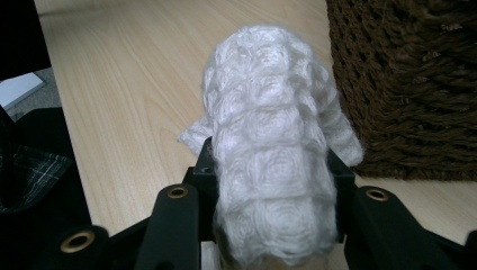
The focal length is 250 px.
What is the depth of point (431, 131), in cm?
11.7
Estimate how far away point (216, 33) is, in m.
0.26
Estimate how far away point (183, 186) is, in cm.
7.4
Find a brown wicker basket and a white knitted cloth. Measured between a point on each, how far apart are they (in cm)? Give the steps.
Brown wicker basket: pixel (404, 41), depth ≈ 8.9 cm
White knitted cloth: pixel (276, 120), depth ≈ 7.2 cm
Difference across the image ≈ 5.8 cm
Depth difference = 8.9 − 7.2 = 1.7 cm
Total distance = √(difference across the image² + depth difference²) = √(5.8² + 1.7²) = 6.0 cm
